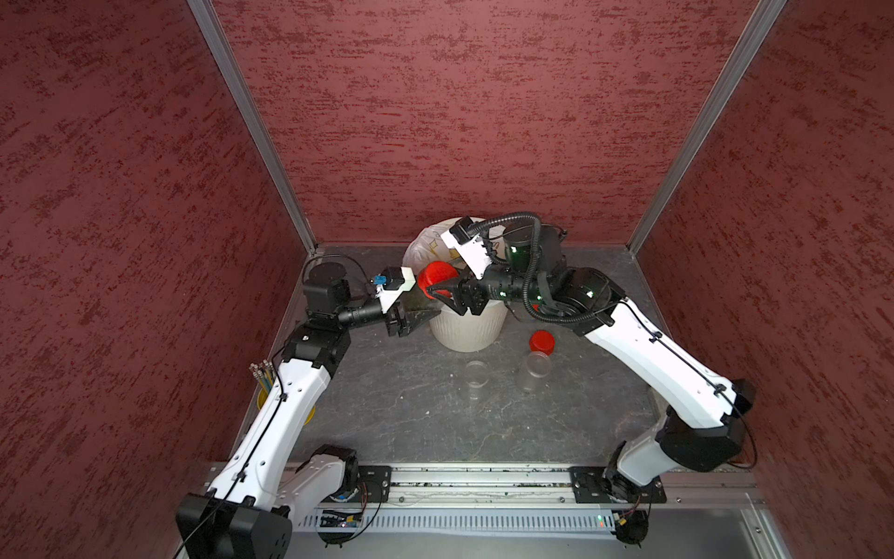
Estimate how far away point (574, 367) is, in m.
0.946
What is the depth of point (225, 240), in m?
0.810
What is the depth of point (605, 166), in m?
1.018
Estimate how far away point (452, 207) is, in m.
1.136
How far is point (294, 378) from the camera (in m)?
0.480
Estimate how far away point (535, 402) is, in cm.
88.3
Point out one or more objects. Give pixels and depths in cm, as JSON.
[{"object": "aluminium mounting rail", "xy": [414, 485], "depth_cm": 76.7}]
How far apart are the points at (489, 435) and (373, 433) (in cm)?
28.6
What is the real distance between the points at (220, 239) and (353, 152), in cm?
42.1
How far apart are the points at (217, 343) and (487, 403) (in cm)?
66.7
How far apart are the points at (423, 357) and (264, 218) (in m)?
0.616
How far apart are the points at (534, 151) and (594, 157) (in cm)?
18.5
